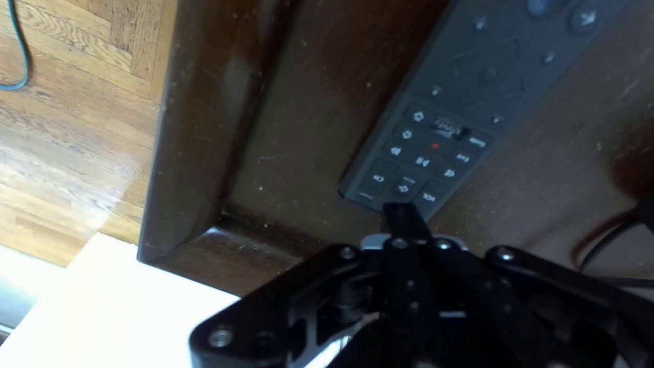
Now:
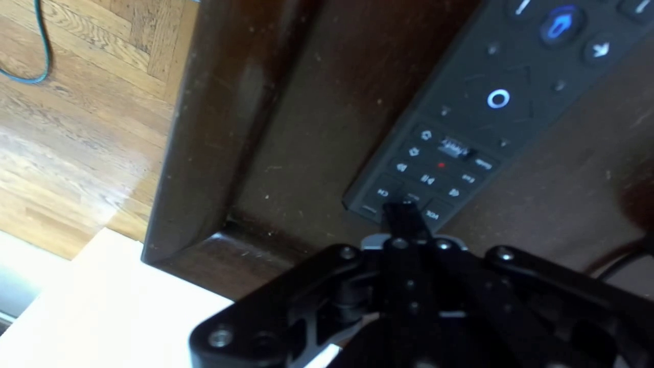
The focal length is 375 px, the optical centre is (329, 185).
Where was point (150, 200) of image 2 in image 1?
[142, 202]
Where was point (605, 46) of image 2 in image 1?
[592, 13]
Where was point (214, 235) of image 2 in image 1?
[210, 230]
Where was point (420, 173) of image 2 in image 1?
[415, 155]
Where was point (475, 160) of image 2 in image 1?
[469, 139]
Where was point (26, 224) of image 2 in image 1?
[17, 233]
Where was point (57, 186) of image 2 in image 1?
[47, 193]
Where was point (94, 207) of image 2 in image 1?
[86, 212]
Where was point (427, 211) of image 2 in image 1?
[423, 194]
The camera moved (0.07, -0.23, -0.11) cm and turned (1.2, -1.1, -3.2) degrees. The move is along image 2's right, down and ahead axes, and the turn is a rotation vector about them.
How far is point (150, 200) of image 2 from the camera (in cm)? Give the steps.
In image 1: (142, 202)
Lens distortion: small
Without the rotation = (142, 202) rotated by (-1.2, 1.1, 3.2) degrees = (150, 199)
Parallax in y = 199 - 200 = -1 px, too small to triangulate
Depth by eye: about 123.7 cm
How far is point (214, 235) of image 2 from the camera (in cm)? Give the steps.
In image 1: (210, 230)
Lens distortion: small
Without the rotation = (210, 230) rotated by (-1.2, 1.1, 3.2) degrees = (215, 231)
Parallax in y = 231 - 235 = -4 px, too small to triangulate
Depth by eye: about 21.5 cm
